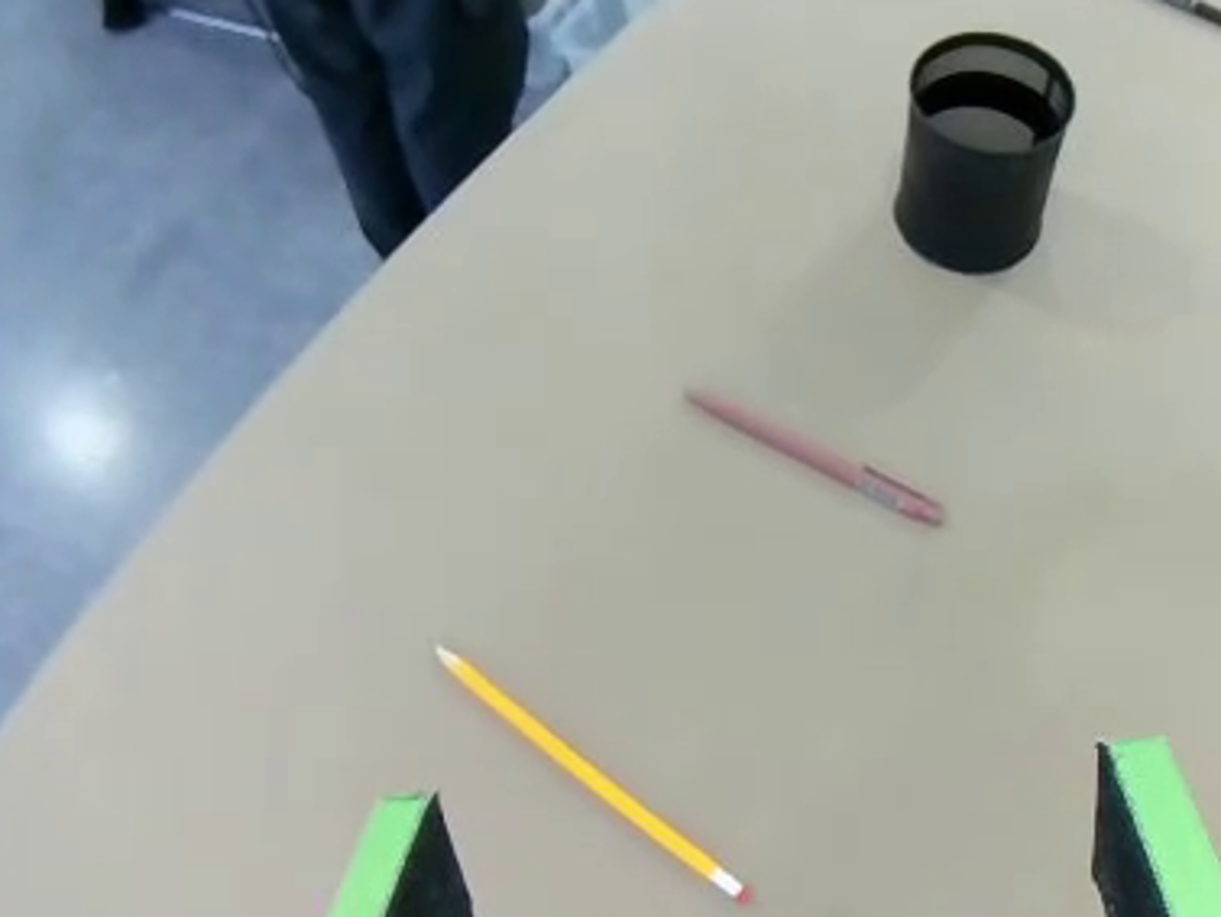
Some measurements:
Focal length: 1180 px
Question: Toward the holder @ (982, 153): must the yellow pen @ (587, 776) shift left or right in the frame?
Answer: Right

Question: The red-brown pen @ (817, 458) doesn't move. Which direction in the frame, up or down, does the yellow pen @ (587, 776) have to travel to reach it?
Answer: Up

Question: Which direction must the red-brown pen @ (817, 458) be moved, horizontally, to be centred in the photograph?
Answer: Left

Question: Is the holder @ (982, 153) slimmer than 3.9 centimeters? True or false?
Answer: False

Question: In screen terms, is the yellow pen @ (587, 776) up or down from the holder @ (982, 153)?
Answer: Down

